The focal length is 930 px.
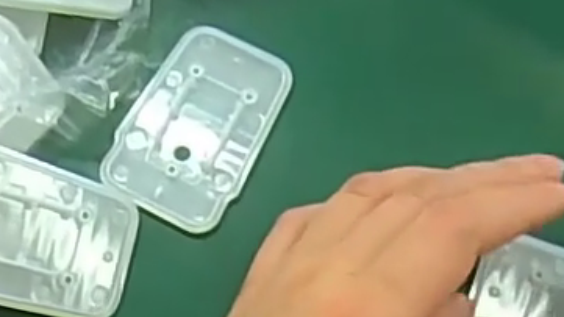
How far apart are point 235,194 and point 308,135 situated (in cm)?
4.1

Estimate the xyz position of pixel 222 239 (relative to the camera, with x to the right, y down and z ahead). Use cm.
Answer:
(-1.9, 2.7, 30.3)

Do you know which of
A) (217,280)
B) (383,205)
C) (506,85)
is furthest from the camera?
(506,85)

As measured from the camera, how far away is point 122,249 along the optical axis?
11.57 inches

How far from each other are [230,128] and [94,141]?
0.152 ft

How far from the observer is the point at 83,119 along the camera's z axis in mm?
300

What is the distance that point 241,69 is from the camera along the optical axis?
0.32m

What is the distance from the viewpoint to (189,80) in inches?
12.53

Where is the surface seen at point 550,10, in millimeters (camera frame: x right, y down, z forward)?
(98, -55, 349)

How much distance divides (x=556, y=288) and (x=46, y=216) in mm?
163

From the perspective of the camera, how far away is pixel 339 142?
1.103 ft

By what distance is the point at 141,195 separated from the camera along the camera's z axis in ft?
0.99

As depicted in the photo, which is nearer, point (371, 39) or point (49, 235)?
point (49, 235)

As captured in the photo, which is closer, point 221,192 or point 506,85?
point 221,192

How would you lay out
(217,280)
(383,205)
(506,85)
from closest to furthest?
(383,205)
(217,280)
(506,85)

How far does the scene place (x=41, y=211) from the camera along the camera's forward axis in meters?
0.28

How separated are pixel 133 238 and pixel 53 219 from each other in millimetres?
27

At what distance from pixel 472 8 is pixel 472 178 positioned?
10.7cm

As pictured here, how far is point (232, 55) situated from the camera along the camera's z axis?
322mm

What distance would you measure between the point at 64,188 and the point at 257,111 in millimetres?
71

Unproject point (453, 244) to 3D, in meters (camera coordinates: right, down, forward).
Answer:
(0.043, 0.022, 0.241)

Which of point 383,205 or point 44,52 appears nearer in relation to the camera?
point 383,205

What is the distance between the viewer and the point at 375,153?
33.8 cm
